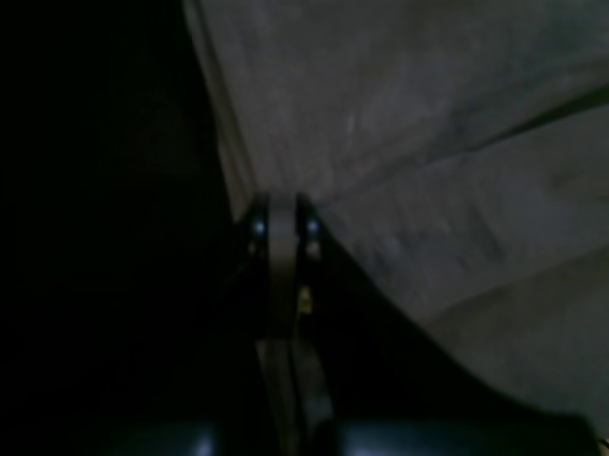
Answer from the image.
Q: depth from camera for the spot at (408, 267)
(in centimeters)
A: 12.1 centimeters.
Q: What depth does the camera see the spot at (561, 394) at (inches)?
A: 5.2 inches.
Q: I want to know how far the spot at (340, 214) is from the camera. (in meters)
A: 0.120 meters.
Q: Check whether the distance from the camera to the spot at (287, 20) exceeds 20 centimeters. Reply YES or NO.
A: NO.
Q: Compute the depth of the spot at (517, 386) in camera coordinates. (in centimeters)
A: 13.3 centimeters.
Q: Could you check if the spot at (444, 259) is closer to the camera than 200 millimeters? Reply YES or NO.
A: YES.
